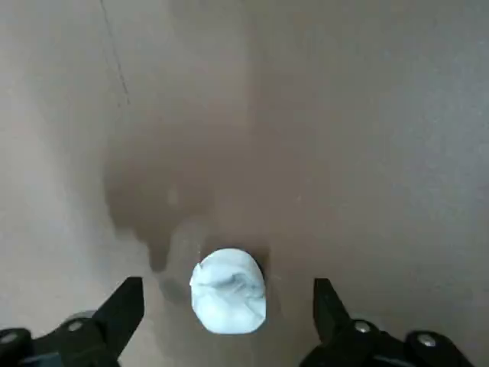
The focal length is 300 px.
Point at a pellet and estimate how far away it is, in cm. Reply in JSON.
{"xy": [227, 302], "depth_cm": 14.8}
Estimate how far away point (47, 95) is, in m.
0.136
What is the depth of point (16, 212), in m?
0.153
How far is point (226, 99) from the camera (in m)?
0.137
